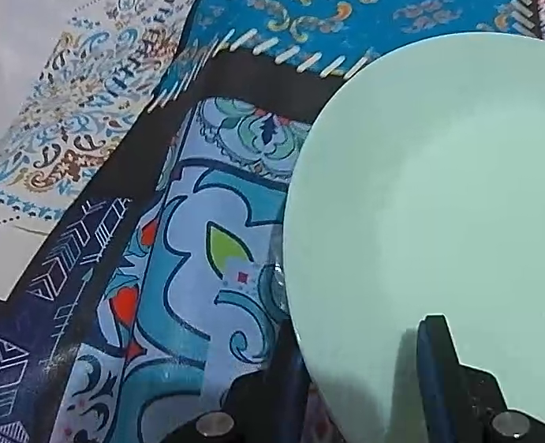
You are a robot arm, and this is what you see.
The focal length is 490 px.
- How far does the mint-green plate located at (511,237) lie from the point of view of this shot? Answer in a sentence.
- The image puts the mint-green plate located at (511,237) at a depth of 13.7 centimeters.
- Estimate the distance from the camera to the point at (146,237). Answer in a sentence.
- The point at (146,237) appears at a camera distance of 18.4 centimeters.
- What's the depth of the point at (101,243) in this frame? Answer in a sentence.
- The distance between the lens and the point at (101,243) is 18.3 centimeters.
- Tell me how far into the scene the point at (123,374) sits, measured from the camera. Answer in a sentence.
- The camera is separated from the point at (123,374) by 14.1 centimeters.
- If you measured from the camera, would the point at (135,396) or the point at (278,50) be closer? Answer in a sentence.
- Of the two, the point at (135,396) and the point at (278,50), the one nearest the camera is the point at (135,396).
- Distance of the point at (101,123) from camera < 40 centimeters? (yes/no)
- Yes.
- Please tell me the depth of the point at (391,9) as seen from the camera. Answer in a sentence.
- The point at (391,9) appears at a camera distance of 21.9 centimeters.
